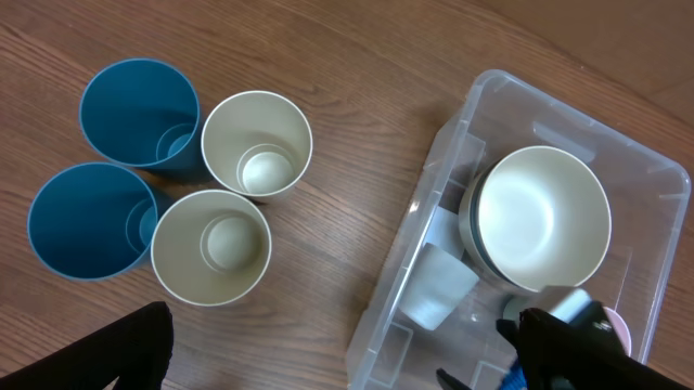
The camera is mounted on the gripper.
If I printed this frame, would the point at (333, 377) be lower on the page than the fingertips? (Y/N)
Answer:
Y
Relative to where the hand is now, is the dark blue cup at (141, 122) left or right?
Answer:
left
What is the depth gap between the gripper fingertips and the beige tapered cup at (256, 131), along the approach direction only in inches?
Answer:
12 in
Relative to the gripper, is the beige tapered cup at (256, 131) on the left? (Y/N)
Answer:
Y
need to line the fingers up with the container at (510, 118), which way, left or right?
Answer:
right
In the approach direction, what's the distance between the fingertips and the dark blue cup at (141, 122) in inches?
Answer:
11 in
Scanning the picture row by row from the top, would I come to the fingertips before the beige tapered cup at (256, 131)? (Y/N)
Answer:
N
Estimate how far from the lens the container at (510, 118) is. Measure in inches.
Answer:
17 in
